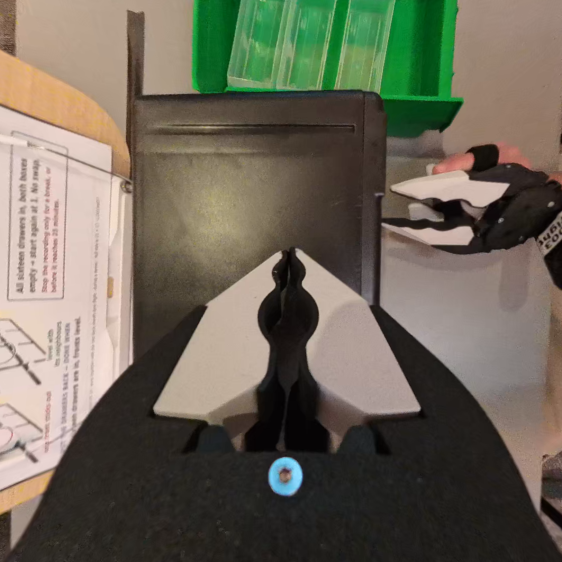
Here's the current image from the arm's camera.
How far do you reckon the surface at column 174, row 497 is from the surface at column 199, row 99?
Roughly 20.3 centimetres in a straight line.

What distance separates the surface at column 140, row 119 from the camera?
Looks like 18.3 centimetres.

How far is it from the surface at column 370, row 244 over to the surface at column 493, row 389?
About 36.3 centimetres.

What's the camera depth reading for the surface at column 347, row 279?
Estimated at 17.4 centimetres.

